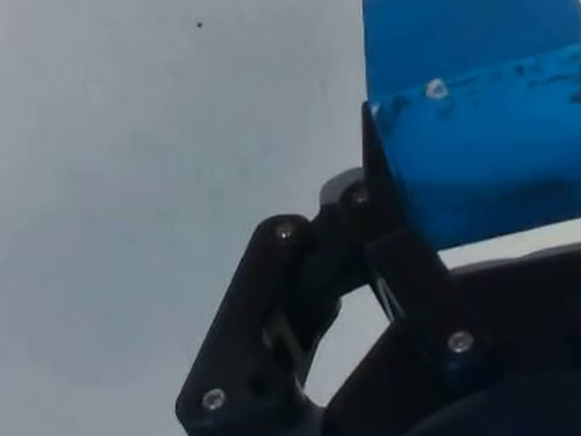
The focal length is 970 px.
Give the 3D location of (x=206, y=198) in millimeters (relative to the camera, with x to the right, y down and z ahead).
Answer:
(-39, -9, 461)

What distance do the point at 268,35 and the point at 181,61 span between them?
4.0 cm

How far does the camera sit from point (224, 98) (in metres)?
0.425

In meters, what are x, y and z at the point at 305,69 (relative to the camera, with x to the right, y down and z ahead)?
(0.007, -0.063, 0.413)

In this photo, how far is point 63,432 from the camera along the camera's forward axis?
0.576 meters

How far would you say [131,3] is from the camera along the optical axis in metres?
0.401

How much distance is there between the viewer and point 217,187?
0.456 metres

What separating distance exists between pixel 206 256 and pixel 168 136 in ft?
0.233

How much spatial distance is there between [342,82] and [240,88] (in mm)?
44

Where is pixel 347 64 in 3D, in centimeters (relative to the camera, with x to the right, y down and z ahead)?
(2.4, -6.4, 41.0)

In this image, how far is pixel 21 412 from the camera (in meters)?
0.567

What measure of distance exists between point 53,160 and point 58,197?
0.069 ft

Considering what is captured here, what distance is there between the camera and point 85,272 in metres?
0.495

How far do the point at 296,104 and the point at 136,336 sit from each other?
170mm

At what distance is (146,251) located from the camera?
1.588ft

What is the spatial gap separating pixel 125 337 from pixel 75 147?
0.121 metres

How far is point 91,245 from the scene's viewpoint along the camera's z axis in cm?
48.4

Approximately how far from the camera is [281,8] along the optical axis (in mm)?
397
